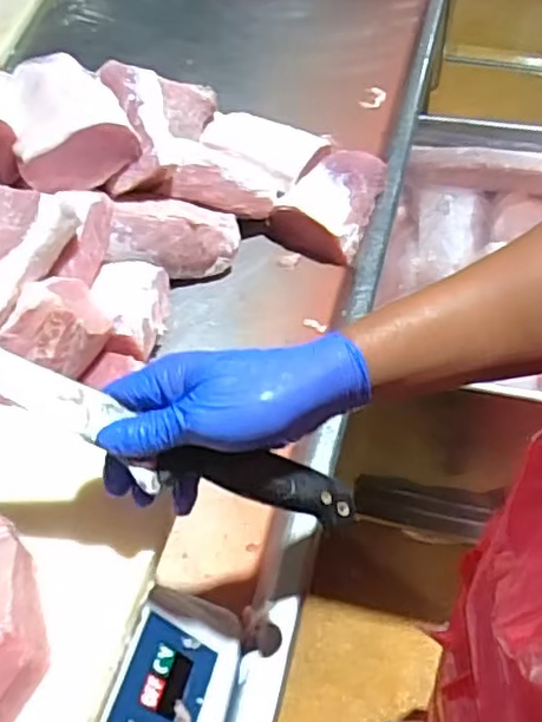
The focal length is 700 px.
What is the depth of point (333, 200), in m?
0.884
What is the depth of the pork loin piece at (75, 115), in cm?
78.8
